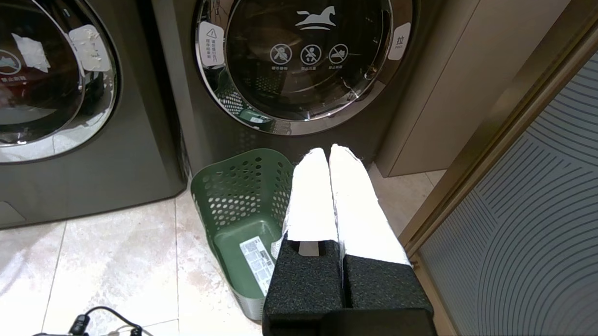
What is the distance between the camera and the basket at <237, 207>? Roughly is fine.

99 cm

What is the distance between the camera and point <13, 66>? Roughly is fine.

63 cm

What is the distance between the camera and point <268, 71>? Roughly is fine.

76 cm

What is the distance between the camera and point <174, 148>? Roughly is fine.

95 cm

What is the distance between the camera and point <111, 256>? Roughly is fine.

94 cm

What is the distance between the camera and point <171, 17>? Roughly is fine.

62 cm

